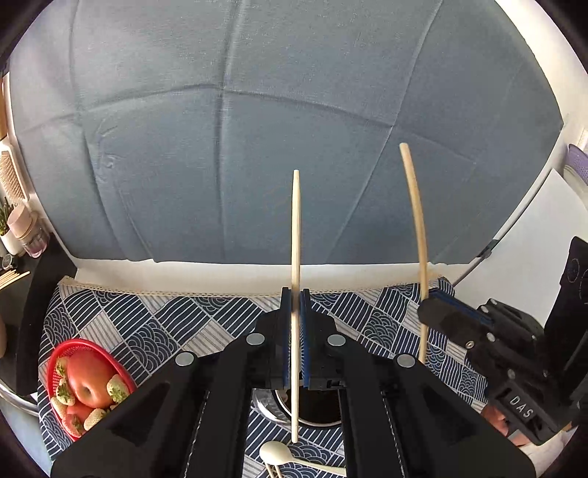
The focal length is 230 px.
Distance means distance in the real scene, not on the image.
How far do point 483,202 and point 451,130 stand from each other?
0.255 meters

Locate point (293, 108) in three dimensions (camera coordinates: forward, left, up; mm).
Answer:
(215, 0, 141)

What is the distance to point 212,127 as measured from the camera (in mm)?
216

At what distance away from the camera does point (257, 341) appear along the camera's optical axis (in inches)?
2.94

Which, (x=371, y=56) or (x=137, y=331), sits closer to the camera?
(x=371, y=56)

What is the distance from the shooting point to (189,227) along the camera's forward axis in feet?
1.071

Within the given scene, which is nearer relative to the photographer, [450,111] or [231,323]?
[450,111]

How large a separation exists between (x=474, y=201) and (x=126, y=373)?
0.686m

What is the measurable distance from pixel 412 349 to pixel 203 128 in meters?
0.517

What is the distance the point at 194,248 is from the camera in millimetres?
367

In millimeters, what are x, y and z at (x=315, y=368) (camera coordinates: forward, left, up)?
(67, -7, -43)

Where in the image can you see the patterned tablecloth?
[176,324]

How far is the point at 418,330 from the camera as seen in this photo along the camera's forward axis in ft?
1.352

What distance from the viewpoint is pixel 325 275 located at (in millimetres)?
464

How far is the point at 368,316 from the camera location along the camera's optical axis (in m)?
0.418

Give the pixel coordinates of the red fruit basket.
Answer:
(52,373)

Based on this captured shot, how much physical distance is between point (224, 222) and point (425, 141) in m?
0.319

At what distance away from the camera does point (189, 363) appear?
62 mm

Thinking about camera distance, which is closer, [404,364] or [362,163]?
[404,364]
